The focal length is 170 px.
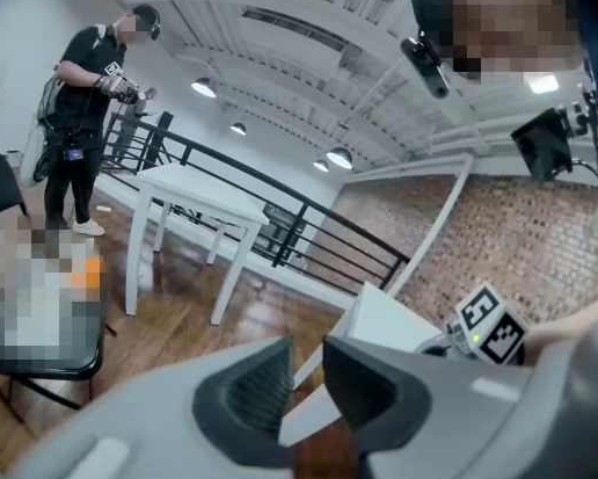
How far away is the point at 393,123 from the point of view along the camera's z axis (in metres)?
2.47

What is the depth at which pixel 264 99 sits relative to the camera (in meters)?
3.64

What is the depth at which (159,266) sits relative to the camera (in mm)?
1078

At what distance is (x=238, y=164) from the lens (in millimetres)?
1548

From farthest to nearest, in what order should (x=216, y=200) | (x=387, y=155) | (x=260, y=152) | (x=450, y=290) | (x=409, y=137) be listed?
(x=260, y=152) > (x=387, y=155) > (x=409, y=137) > (x=450, y=290) > (x=216, y=200)

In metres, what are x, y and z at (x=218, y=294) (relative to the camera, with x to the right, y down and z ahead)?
(-0.596, 0.398, 1.185)

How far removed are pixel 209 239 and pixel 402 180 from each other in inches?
128.65

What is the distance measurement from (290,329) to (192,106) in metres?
5.67

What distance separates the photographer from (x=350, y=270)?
311.9 centimetres

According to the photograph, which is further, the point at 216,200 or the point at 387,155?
the point at 387,155

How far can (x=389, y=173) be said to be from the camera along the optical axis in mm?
3356

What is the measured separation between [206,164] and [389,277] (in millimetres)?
5184

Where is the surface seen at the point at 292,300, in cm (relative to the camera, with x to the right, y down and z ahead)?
(-6.1, 59.3, 162.1)

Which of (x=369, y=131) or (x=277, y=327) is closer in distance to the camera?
(x=277, y=327)

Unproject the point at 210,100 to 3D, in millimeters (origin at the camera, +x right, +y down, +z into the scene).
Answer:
(-2439, -3924, 3891)

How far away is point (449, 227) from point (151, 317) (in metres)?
2.70

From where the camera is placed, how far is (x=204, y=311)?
0.97 m

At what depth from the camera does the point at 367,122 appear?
108.57 inches

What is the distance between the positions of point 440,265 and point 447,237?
33.3 cm

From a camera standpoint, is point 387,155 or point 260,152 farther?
point 260,152

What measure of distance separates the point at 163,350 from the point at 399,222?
3.06m

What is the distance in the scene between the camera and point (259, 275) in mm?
1746

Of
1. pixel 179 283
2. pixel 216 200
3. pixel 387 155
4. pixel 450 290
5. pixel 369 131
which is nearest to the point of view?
pixel 216 200
